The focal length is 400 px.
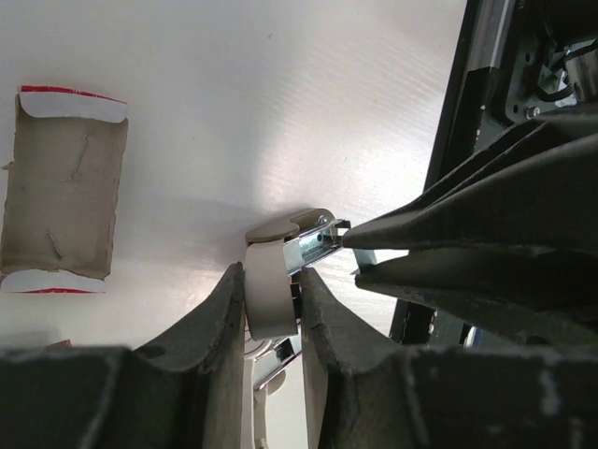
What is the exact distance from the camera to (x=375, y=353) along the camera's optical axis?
72 millimetres

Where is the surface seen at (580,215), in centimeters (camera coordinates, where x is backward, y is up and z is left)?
(-7.1, 0.2, -4.8)

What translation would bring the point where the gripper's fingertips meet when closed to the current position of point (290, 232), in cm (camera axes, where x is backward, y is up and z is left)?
(-4.5, 1.5, -0.5)

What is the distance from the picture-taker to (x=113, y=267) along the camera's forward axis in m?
0.171

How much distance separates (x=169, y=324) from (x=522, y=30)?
0.321 meters

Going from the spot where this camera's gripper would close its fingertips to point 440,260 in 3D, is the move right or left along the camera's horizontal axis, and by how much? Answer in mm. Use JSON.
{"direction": "right", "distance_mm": 56}

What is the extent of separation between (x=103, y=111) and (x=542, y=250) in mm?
152

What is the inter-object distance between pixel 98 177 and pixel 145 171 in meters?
0.020

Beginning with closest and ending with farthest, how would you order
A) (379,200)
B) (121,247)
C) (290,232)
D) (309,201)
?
(121,247), (290,232), (309,201), (379,200)

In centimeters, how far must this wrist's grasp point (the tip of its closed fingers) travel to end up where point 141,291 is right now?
7.1

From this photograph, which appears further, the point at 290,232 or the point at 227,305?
the point at 290,232

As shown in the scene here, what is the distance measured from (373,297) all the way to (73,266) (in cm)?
17.9

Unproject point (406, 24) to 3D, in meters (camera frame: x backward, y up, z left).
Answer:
(-0.252, 0.123, -0.066)

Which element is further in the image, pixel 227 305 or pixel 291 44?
pixel 291 44

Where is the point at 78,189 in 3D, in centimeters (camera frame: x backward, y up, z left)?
(-15.9, 1.4, 9.0)

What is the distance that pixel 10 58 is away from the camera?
142 mm

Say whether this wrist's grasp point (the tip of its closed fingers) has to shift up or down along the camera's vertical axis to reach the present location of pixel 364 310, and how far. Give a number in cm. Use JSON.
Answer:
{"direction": "down", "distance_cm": 3.7}

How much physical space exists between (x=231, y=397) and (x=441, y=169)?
0.792 feet

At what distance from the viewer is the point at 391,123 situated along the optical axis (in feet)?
0.835

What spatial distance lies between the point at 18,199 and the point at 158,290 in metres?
0.068

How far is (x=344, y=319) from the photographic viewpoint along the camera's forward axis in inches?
3.68

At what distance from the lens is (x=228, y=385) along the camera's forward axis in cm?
8.9

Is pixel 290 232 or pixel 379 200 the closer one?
pixel 290 232

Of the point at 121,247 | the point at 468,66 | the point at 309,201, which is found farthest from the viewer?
the point at 468,66

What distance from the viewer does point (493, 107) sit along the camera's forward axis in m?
0.307

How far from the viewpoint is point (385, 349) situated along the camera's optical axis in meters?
0.075

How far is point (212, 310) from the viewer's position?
98 millimetres
